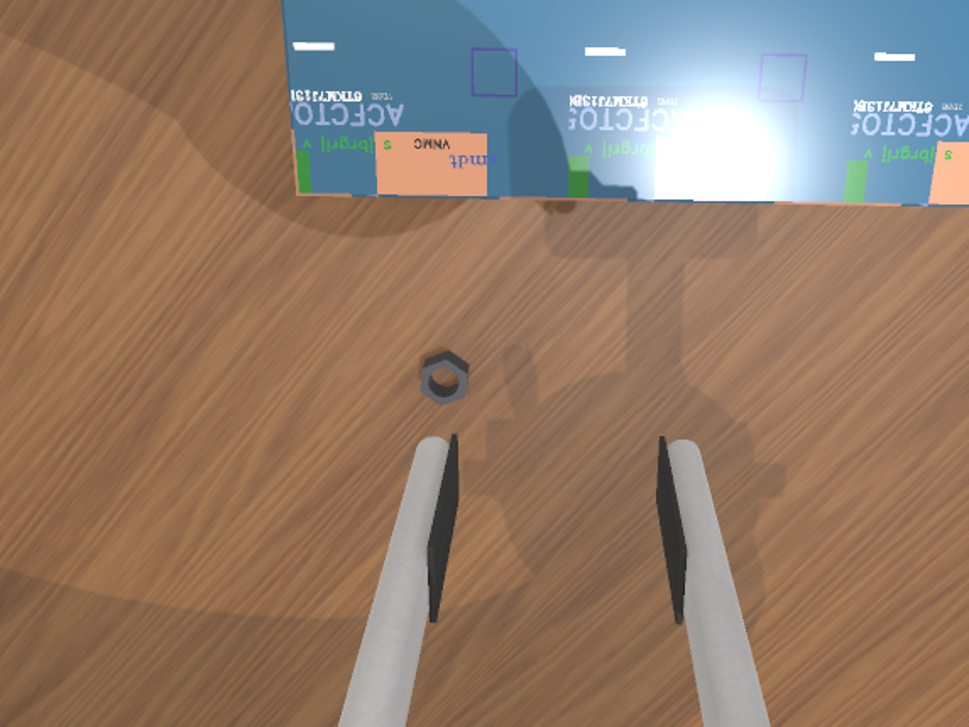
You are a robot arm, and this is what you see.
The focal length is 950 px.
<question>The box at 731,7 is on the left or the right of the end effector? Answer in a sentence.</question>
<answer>That's right.</answer>
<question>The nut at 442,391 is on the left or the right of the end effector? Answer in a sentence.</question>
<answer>That's left.</answer>
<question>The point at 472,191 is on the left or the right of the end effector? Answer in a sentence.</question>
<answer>That's left.</answer>
